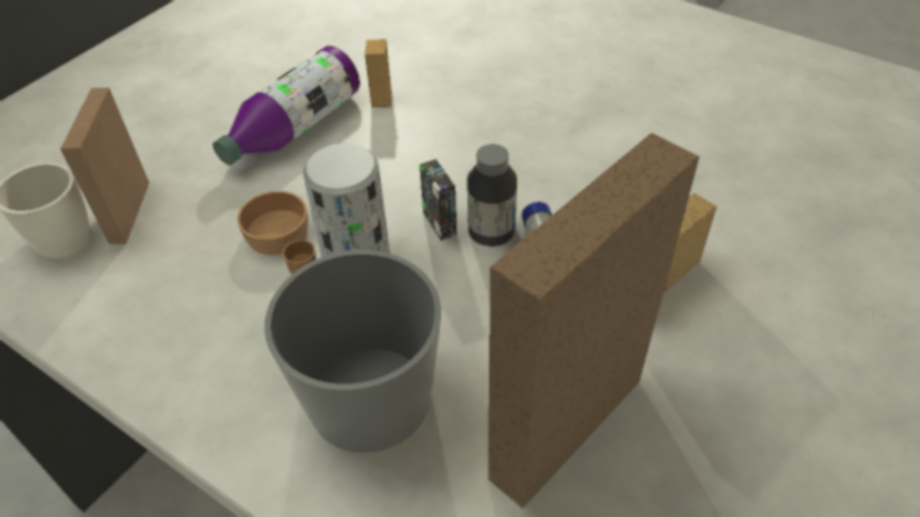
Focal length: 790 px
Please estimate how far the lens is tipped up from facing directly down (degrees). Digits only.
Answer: 42
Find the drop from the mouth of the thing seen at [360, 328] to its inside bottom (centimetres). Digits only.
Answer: 11.0
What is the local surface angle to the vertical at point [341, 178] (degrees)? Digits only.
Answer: 90
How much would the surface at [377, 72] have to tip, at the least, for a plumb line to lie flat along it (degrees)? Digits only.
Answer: 0
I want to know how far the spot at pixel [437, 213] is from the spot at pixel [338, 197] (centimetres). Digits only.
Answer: 12.6
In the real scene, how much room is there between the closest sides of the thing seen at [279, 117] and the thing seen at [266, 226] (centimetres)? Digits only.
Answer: 6.1
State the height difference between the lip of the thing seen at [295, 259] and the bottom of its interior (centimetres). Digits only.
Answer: 1.7
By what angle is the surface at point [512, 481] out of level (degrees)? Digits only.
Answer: 90
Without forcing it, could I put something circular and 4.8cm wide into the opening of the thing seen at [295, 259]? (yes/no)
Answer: no
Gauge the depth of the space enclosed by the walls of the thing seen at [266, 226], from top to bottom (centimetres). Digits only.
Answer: 2.3
